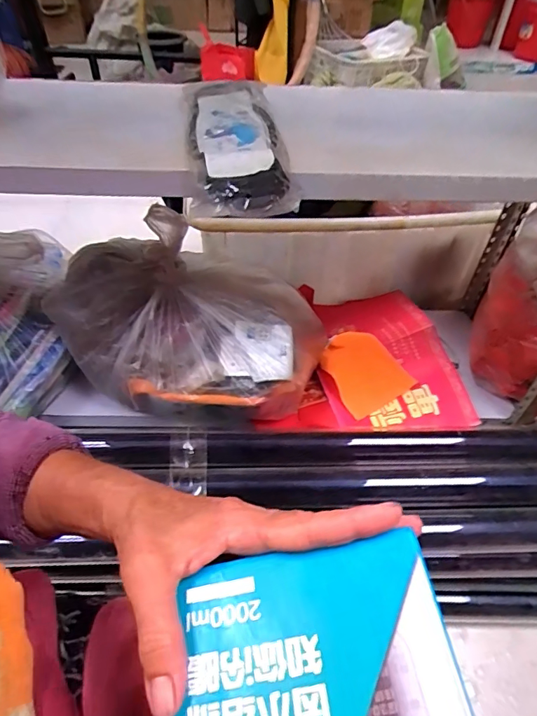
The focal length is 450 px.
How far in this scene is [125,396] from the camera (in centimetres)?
75.2

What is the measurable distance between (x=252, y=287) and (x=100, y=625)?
526 millimetres

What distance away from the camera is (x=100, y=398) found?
803mm

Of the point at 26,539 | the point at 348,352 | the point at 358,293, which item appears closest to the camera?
the point at 26,539

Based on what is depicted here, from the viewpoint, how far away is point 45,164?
48.3 centimetres

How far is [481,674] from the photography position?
2.212 ft

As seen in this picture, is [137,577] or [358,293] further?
[358,293]

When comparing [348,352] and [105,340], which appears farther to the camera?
[348,352]

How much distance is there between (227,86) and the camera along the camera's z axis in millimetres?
615

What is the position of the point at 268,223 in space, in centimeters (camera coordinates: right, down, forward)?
(-0.1, -24.5, 81.9)

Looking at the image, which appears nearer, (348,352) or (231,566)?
(231,566)

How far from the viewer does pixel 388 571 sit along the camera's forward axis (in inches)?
8.57

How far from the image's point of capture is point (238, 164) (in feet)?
1.495

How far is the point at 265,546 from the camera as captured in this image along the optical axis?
22.9 cm

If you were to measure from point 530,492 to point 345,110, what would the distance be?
0.598m

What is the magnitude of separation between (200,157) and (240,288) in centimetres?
25.8

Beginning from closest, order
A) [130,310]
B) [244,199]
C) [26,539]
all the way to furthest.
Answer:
[26,539], [244,199], [130,310]

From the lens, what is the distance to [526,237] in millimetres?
842

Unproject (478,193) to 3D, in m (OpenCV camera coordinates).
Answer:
(0.242, -0.191, 0.521)

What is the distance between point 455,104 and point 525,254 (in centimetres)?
30.3

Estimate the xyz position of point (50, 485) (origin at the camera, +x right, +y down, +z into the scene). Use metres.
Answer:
(-0.143, 0.083, 0.295)

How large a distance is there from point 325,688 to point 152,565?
95 mm

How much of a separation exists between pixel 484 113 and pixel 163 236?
1.702 ft
